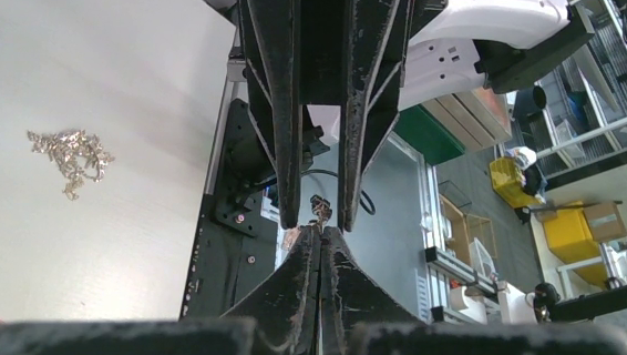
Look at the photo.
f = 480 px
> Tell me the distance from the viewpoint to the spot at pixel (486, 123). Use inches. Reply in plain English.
Seen from the camera, the spot at pixel (486, 123) lies at a depth of 39.4 inches.
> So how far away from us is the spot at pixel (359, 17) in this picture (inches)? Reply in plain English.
The spot at pixel (359, 17) appears at a camera distance of 5.9 inches.
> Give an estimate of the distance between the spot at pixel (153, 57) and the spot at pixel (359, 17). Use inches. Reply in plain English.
distance from the spot at pixel (153, 57) to the spot at pixel (359, 17) is roughly 20.6 inches
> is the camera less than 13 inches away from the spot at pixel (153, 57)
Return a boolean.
false
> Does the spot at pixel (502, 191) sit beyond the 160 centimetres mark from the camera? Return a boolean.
true
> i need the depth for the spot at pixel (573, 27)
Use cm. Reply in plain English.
From where the picture was taken, the spot at pixel (573, 27) is about 42.2 centimetres away.
